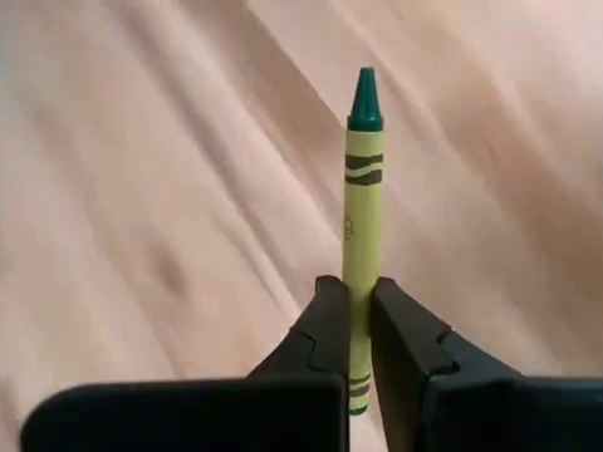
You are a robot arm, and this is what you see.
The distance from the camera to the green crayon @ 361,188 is 89 millimeters.
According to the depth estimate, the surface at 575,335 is 202 millimeters from the camera.
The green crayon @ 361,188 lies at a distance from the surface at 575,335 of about 184 millimeters.
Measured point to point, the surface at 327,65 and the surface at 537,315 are 197 millimeters apart.
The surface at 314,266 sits 251 millimeters from the camera.
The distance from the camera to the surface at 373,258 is 94 millimeters.
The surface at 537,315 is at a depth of 209 millimeters.
